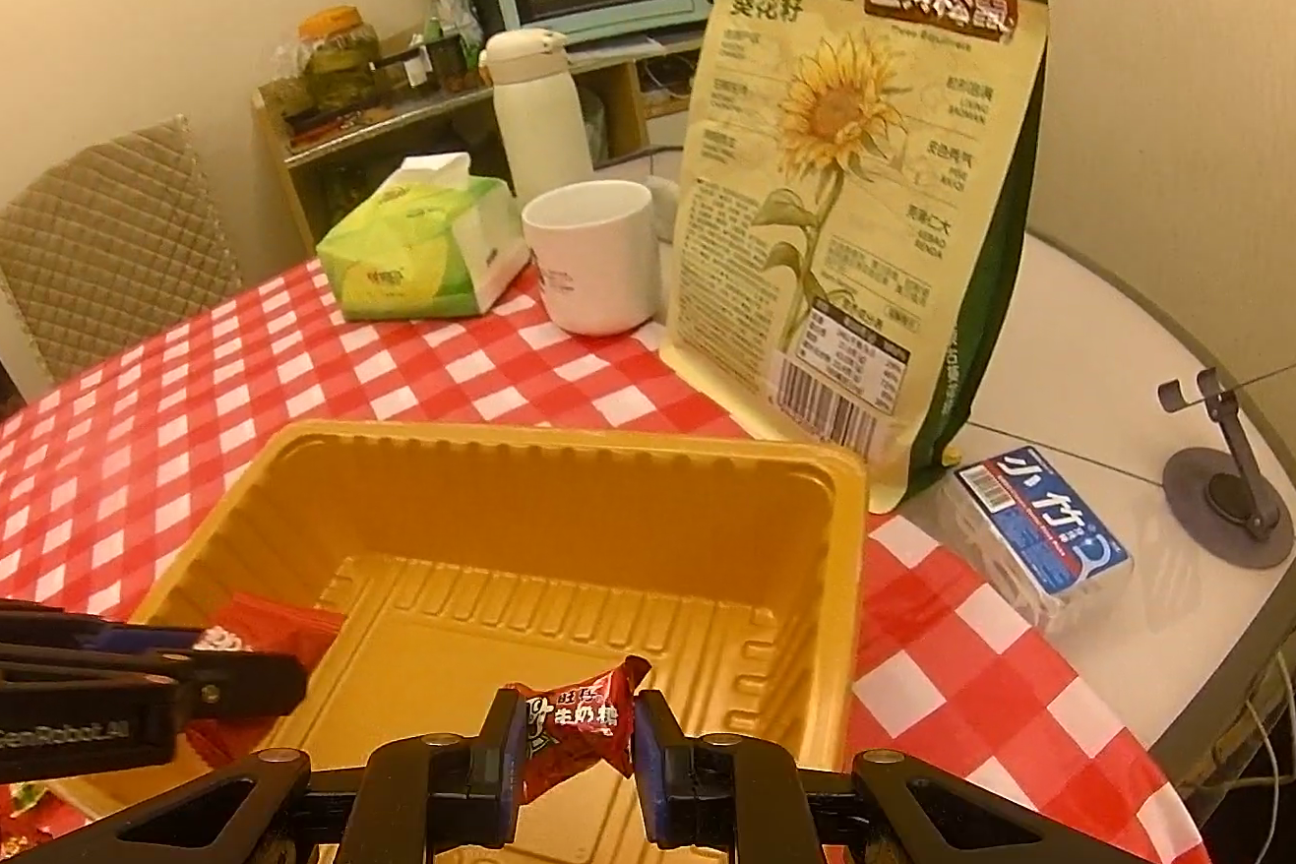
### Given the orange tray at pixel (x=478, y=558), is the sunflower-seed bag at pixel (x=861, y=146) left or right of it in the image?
right

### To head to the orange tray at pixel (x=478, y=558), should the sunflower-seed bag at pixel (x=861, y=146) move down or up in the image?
down

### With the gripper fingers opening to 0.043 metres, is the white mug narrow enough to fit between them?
no

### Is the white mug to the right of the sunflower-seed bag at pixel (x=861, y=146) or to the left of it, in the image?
left

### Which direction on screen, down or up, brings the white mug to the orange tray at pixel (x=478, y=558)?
down

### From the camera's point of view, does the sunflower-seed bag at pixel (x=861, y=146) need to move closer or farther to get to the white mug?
farther

